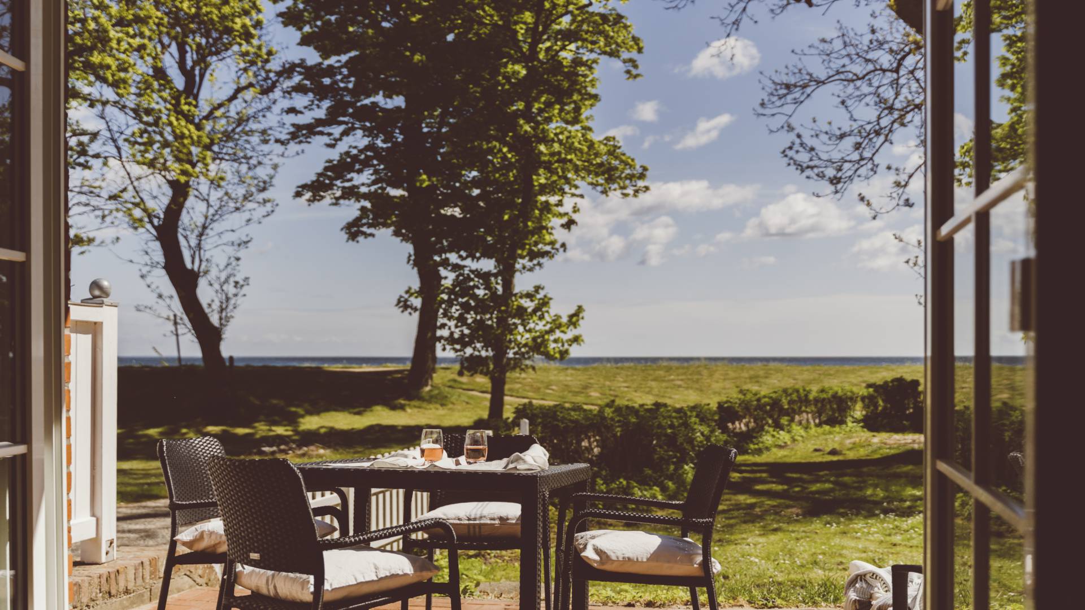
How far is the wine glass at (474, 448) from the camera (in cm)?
371.3
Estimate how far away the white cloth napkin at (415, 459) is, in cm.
359.8
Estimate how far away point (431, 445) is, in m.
3.674
